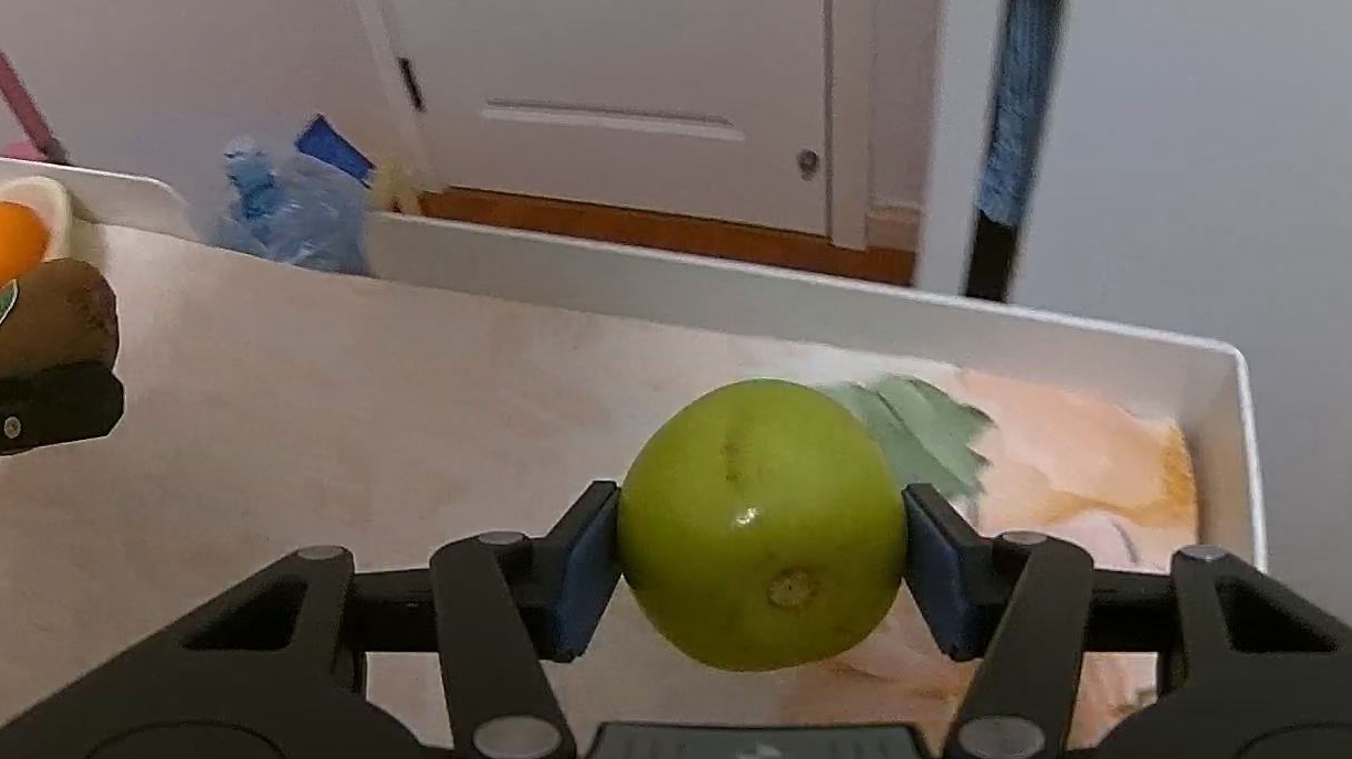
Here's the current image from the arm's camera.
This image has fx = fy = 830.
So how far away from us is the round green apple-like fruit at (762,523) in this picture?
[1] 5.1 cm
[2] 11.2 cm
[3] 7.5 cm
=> [2] 11.2 cm
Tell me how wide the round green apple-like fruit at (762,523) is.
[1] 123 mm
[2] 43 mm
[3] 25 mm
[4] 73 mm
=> [2] 43 mm
